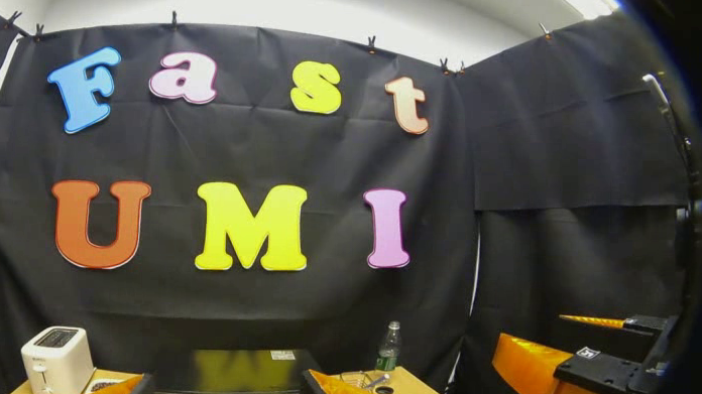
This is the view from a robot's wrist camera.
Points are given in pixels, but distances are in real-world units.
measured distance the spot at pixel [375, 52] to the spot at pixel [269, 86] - 490 millimeters
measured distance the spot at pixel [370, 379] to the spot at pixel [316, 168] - 695 millimeters
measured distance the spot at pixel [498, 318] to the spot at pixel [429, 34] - 1365 millimeters
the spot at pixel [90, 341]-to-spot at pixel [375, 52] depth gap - 619 millimeters
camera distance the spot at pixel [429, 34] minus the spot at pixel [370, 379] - 641 millimeters
